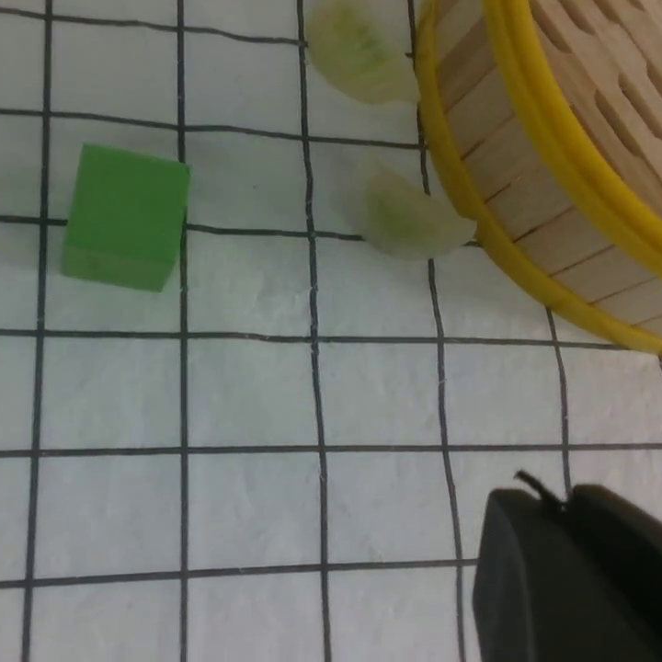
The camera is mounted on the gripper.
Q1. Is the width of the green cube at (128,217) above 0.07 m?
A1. No

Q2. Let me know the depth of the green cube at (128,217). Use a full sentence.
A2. The camera is separated from the green cube at (128,217) by 25.6 cm.

